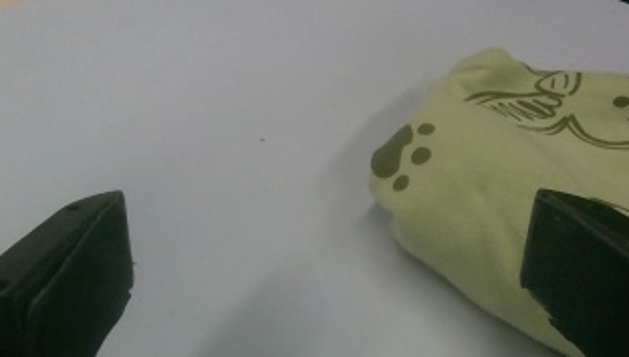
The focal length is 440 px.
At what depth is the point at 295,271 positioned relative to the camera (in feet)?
0.542

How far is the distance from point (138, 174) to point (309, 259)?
0.082m

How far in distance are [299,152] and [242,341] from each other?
3.71 inches

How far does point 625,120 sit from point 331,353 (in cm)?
15.2

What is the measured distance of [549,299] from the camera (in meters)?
0.086

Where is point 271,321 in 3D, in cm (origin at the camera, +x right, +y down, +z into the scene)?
(-1.5, 5.0, 15.0)

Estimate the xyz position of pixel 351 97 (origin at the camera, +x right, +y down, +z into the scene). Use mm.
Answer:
(20, -44, 243)

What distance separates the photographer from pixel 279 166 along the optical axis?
200mm

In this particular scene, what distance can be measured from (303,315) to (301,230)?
36mm

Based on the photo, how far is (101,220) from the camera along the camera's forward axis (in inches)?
2.99

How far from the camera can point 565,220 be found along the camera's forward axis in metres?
0.082

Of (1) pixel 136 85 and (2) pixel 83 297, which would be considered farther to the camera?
(1) pixel 136 85

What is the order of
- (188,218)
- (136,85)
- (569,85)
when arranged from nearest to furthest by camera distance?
(188,218) → (569,85) → (136,85)

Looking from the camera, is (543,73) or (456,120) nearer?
(456,120)

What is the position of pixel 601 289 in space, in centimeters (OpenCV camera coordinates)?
(4.7, 1.8, 7.5)

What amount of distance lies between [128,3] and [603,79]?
0.266 m

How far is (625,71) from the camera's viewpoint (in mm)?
309

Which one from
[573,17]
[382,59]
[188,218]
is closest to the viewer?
[188,218]

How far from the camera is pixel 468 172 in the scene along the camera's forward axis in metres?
0.163

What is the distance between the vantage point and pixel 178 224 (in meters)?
0.170

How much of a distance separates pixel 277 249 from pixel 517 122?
4.58 inches

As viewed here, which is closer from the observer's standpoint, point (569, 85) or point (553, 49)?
point (569, 85)

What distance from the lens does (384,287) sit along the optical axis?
16.7 cm
